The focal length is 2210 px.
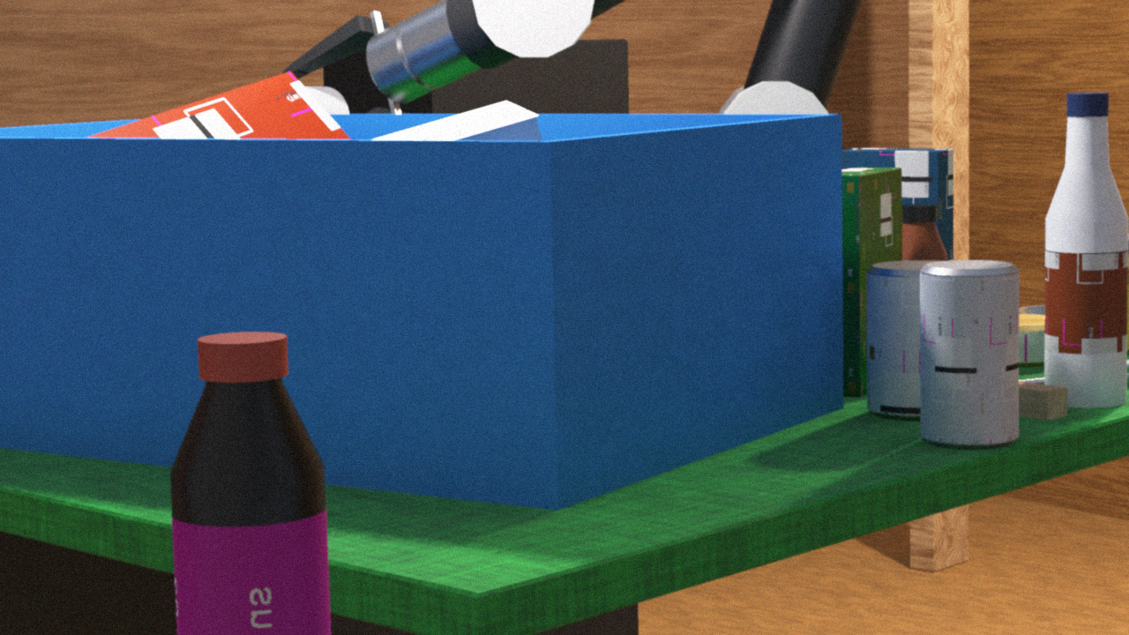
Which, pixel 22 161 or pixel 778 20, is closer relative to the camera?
pixel 22 161

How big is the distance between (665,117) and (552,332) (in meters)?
0.430

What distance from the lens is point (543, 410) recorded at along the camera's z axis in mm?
1320

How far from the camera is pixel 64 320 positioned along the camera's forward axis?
4.999ft

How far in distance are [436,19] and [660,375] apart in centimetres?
64.5

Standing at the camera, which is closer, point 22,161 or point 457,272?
point 457,272

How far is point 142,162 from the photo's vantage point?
1468 mm

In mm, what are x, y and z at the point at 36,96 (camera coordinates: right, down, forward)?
(-1016, -425, 4255)

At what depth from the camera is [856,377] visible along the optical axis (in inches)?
67.10

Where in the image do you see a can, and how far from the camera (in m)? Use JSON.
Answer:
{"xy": [969, 354], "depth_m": 1.471}

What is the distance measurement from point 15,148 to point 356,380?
0.324 m

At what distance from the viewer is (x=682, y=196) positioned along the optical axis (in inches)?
56.43

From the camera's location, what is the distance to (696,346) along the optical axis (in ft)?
4.788

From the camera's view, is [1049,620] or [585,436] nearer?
[585,436]

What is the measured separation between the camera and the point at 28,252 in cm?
153.4

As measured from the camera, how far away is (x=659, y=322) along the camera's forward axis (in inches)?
55.74

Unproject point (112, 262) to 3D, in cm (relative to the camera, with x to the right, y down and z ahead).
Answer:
(-30.5, -3.7, 149.3)
